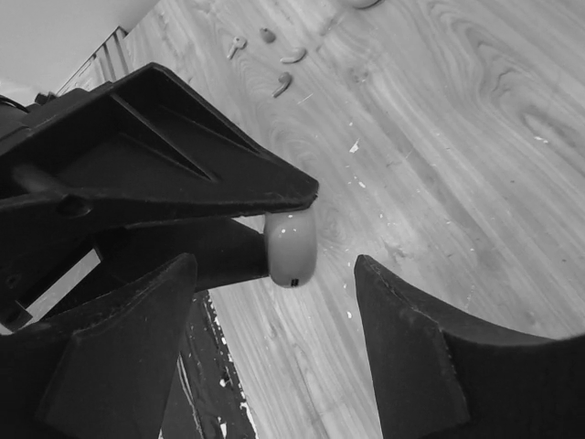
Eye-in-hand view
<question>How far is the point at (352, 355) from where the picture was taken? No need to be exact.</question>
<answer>0.32 meters</answer>
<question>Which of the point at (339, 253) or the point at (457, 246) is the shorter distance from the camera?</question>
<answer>The point at (457, 246)</answer>
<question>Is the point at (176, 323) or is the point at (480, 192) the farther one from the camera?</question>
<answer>The point at (480, 192)</answer>
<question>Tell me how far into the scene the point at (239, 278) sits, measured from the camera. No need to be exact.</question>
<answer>0.16 meters</answer>
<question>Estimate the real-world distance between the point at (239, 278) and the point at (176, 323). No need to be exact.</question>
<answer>0.04 meters</answer>
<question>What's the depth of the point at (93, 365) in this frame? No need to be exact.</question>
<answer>0.07 meters</answer>
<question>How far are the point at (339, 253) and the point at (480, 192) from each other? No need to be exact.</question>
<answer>0.13 meters</answer>
